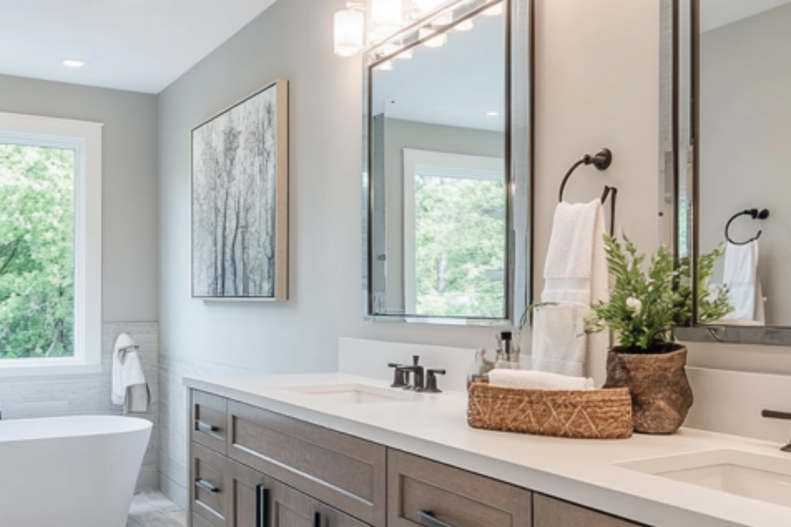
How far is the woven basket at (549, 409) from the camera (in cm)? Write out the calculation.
Edge pixels: (467, 406), (631, 415)
True size ≈ 33.7 cm
Size in the image = sqrt((631 - 467)^2 + (415 - 406)^2) = 164 px
Focal length ≈ 800 px
Depth = focal length * true size / size in the image = 800 * 33.7 / 164 = 164.4 cm
